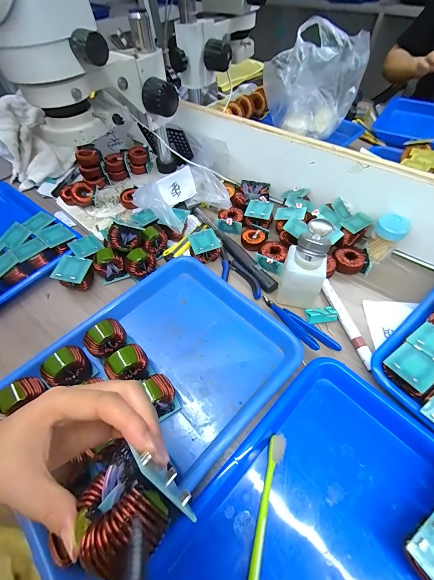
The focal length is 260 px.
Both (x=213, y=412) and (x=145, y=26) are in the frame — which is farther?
(x=145, y=26)

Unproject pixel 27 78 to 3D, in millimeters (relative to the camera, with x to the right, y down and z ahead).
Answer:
(-235, -261, 311)

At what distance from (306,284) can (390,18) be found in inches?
72.61

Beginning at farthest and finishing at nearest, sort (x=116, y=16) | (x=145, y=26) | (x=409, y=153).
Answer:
(x=116, y=16) > (x=409, y=153) > (x=145, y=26)

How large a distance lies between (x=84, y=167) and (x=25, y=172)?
0.19 meters

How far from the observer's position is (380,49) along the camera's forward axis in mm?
1391

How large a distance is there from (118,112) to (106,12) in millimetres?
1220

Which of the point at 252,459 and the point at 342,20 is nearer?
the point at 252,459

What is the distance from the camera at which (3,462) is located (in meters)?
0.15

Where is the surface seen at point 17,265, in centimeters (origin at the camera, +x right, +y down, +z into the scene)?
(-31.6, -3.9, 40.5)

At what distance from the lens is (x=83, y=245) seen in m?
0.43

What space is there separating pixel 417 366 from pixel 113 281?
1.434 ft

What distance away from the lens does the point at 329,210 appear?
44.0 centimetres

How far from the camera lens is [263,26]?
1269 mm

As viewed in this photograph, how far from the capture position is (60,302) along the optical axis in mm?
419

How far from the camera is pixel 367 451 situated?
284 millimetres

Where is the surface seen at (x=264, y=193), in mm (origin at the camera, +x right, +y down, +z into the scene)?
(95, -192, 507)

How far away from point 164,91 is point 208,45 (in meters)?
0.22

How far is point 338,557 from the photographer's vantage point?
23.9 centimetres

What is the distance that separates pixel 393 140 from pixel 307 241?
607mm

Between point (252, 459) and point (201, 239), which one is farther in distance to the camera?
point (201, 239)

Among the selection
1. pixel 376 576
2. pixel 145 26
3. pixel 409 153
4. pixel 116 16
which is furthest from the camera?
pixel 116 16

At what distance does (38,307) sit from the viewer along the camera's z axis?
1.360 ft
